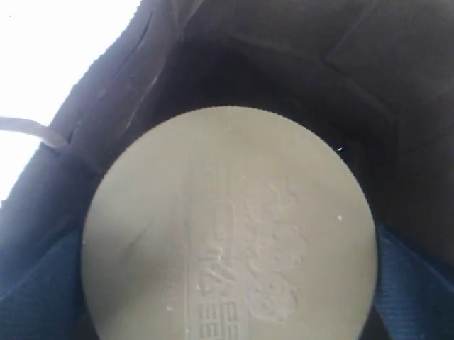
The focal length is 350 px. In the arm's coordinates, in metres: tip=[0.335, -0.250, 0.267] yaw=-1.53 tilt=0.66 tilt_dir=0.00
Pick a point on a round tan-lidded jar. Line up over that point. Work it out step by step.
Round tan-lidded jar: at (227, 227)
Where the gripper would land: (231, 247)
Error right in the picture: about -0.002 m
Error up in the picture: about 0.005 m
Picture right, in the arm's axes = (cos(yaw), sin(yaw)) = (cos(-1.53), sin(-1.53)) = (0.041, -0.999)
Picture up, in the arm's axes = (-sin(yaw), cos(yaw)) = (0.999, 0.041)
Move = error right * picture right + error up * picture up = -0.002 * (0.041, -0.999) + 0.005 * (0.999, 0.041) = (0.005, 0.002) m
Goal = tip + move = (0.335, -0.250) + (0.005, 0.002) = (0.340, -0.248) m
Distance to move = sqrt(0.005^2 + 0.002^2) = 0.005 m
Lined up already (within 0.02 m)? 0.005 < 0.02, so yes
